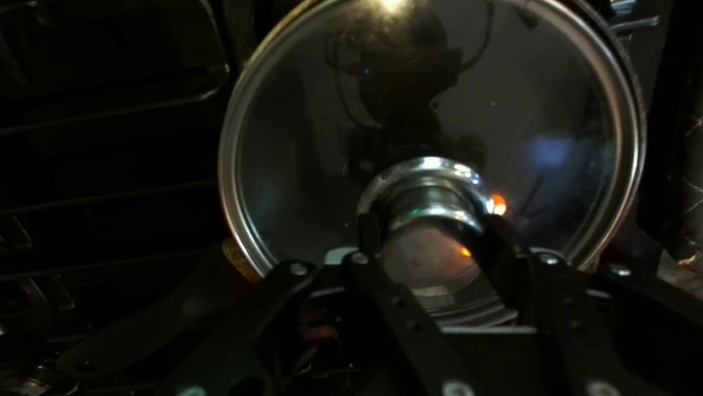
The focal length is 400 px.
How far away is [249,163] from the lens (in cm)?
18.7

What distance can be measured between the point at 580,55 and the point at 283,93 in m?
0.121

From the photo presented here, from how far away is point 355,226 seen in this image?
210mm

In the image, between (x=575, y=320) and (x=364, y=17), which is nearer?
(x=575, y=320)

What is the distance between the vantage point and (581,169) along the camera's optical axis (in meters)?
0.187

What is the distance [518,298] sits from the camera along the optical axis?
132mm

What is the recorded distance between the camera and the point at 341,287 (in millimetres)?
119

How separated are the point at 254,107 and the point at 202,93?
69 mm

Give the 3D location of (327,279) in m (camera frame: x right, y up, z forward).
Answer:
(-0.008, -0.024, 0.122)

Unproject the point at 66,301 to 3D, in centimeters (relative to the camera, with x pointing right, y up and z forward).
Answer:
(-24.1, -8.6, 33.8)

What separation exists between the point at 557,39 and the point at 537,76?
0.050ft

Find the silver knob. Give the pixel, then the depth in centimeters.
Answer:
(428, 258), 16.0 centimeters

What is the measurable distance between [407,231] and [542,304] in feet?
0.203

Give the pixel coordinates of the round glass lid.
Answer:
[428,124]

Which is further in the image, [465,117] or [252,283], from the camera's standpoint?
[252,283]

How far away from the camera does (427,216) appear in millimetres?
150

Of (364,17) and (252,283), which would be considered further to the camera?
(252,283)

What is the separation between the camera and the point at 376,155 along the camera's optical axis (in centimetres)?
18.9

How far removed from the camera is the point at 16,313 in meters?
0.346
